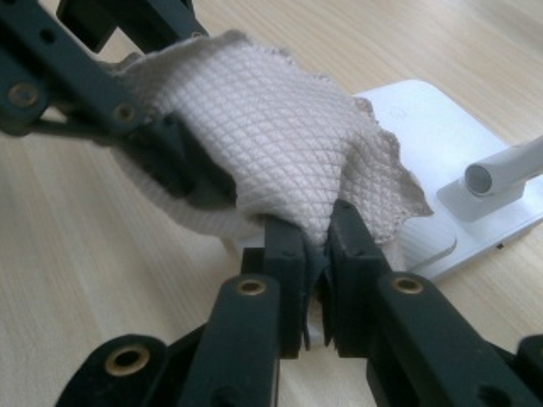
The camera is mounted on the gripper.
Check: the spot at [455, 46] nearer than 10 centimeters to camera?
No.

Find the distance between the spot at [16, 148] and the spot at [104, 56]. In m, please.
Taking depth into account, the spot at [16, 148] and the spot at [104, 56] are 0.092 meters apart.

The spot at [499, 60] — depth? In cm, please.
In this image, the depth of the spot at [499, 60] is roughly 30.0 centimeters.

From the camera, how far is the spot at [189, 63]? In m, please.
The spot at [189, 63] lies at roughly 0.102 meters from the camera.

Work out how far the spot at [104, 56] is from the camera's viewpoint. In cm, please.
In this image, the depth of the spot at [104, 56] is roughly 25.9 centimeters.

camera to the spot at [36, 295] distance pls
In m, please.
The estimated depth of the spot at [36, 295] from the camera is 0.163 meters.

